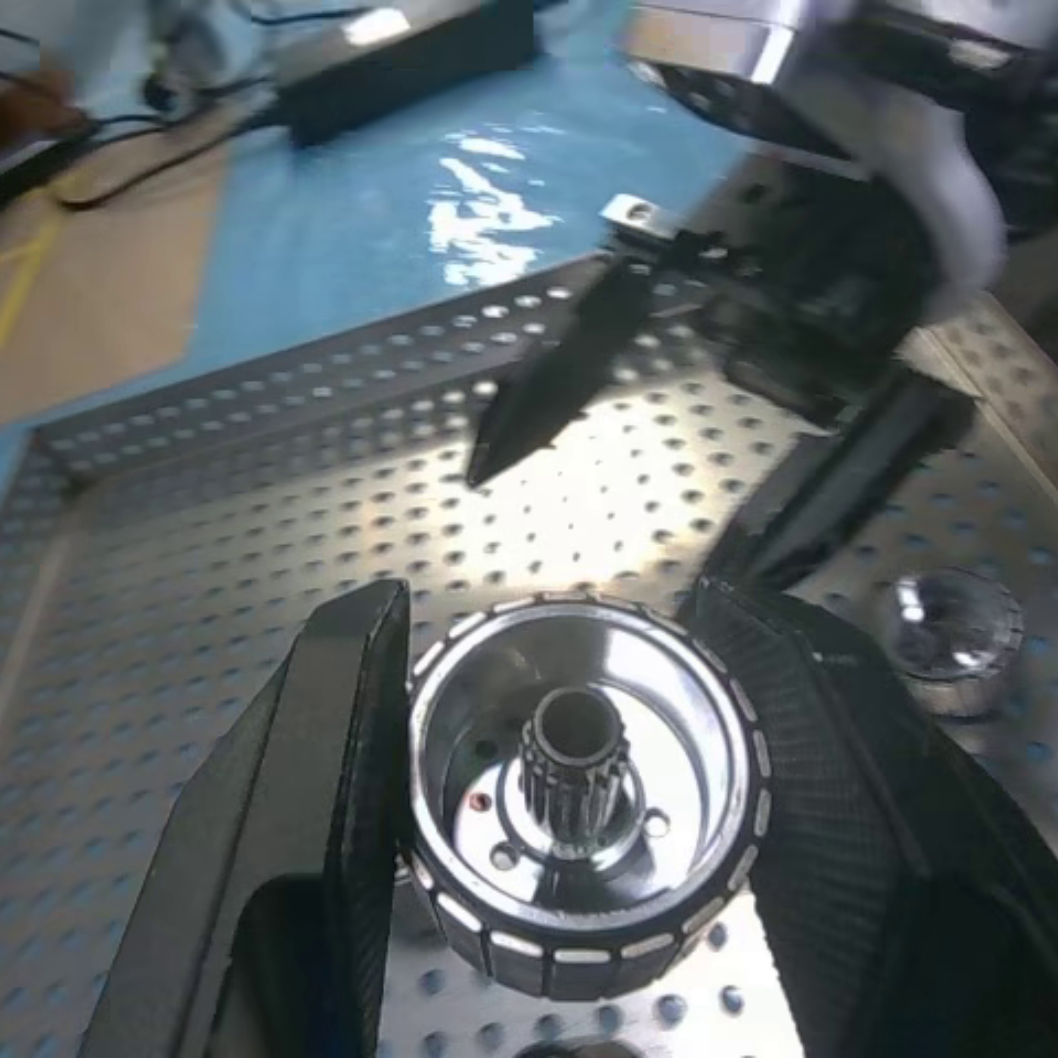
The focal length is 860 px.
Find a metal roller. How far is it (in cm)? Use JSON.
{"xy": [580, 790], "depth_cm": 8.0}
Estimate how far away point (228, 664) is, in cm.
32.1
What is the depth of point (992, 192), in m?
0.174
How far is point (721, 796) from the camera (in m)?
0.082
